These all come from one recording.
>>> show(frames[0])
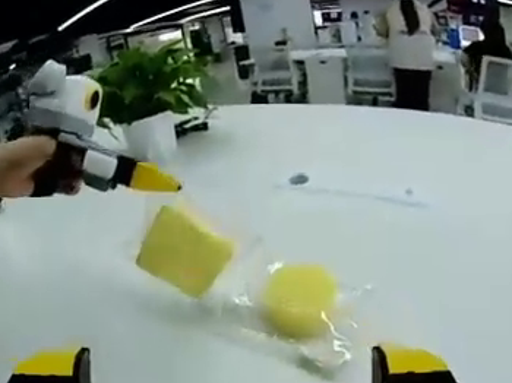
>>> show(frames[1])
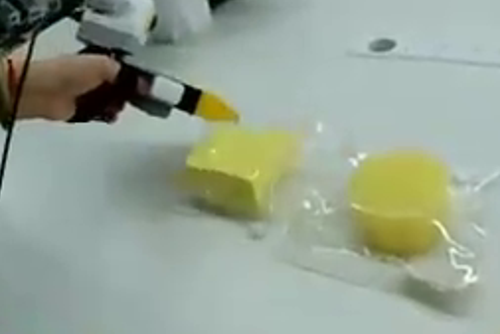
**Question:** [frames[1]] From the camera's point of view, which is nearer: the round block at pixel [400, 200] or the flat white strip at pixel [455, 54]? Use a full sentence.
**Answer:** Looking at the round block at pixel [400, 200] and the flat white strip at pixel [455, 54], the camera sits closer to the round block.

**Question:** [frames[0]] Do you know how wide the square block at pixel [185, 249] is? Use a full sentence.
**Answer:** The square block at pixel [185, 249] is approximately 3.5 inches in width.

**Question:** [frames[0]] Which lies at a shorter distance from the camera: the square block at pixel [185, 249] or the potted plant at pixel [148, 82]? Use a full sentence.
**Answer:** In the comparison between the square block at pixel [185, 249] and the potted plant at pixel [148, 82], the closer to the camera is the square block.

